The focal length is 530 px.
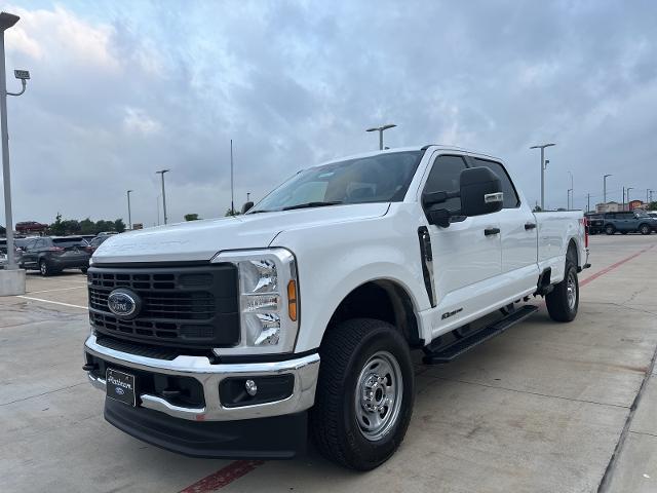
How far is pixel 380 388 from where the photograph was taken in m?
3.14

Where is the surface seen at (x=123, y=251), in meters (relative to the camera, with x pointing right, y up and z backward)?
(-1.21, -0.03, -3.13)

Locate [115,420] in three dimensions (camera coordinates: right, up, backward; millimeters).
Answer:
(-1278, -1044, -3176)

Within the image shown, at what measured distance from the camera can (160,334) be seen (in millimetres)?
2834

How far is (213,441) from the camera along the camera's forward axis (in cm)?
267

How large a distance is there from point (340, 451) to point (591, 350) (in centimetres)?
380

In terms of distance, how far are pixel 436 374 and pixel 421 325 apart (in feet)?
5.19

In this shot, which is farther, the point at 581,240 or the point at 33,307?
the point at 33,307

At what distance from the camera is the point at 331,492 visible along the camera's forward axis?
2.87 metres

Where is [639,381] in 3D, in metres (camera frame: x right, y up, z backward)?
(2.63, -1.14, -4.48)

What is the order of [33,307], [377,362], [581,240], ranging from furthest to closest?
[33,307] → [581,240] → [377,362]

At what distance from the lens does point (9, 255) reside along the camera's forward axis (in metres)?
13.7

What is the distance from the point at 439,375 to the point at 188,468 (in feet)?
8.10

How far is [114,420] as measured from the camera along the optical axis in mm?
3186

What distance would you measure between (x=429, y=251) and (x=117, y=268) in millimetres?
2004

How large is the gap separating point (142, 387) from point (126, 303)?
1.53 feet

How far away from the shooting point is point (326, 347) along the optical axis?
289 cm

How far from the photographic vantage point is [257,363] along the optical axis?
2582 mm

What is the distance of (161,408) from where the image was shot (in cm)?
271

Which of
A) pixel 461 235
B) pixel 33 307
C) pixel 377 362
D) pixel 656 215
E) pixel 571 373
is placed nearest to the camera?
pixel 377 362

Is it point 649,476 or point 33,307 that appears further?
point 33,307

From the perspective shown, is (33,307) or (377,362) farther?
(33,307)

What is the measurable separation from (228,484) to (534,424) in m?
2.09
